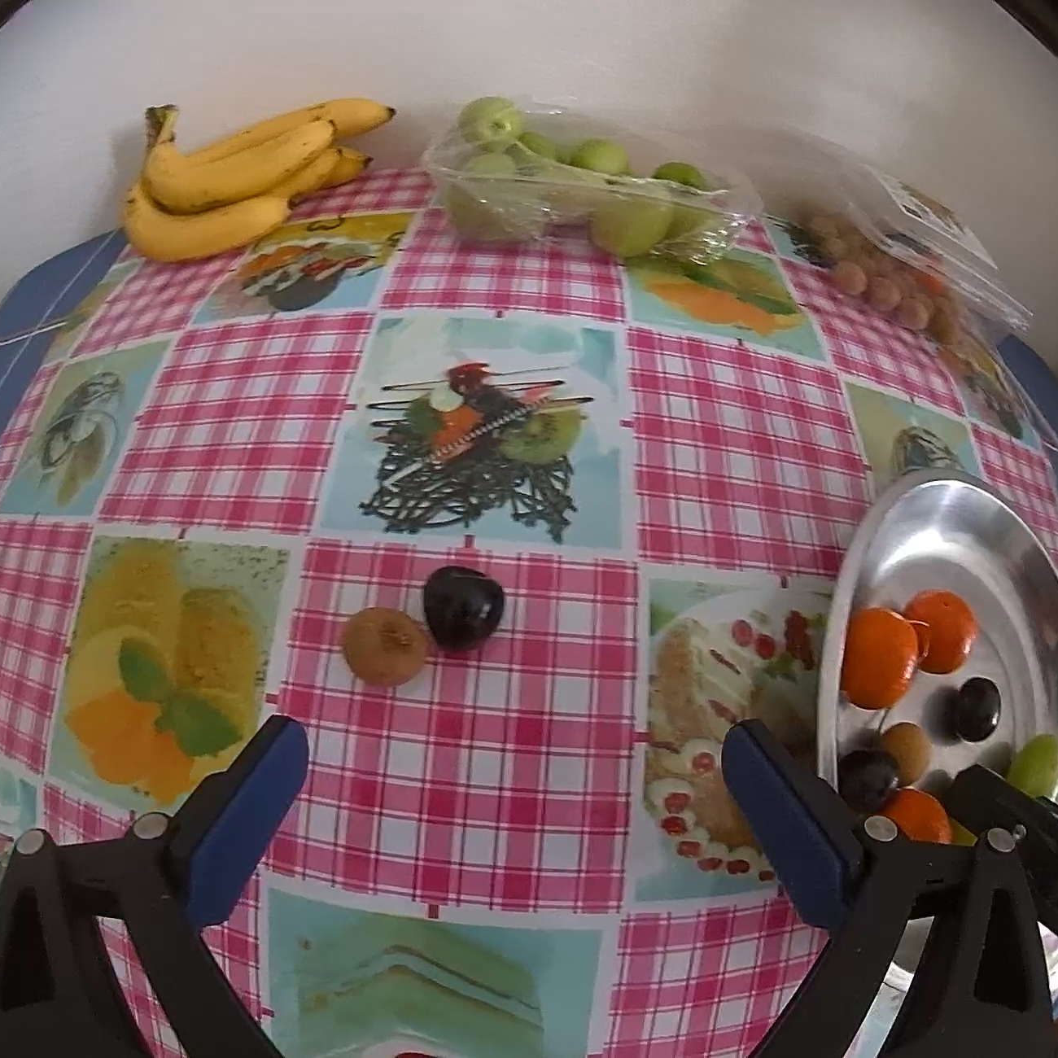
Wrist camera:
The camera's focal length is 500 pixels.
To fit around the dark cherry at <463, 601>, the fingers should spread 2.5 centimetres.
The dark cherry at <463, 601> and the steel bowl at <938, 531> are 22.6 centimetres apart.
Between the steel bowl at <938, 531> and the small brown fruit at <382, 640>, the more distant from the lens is the steel bowl.
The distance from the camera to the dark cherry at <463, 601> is 15.1 centimetres.
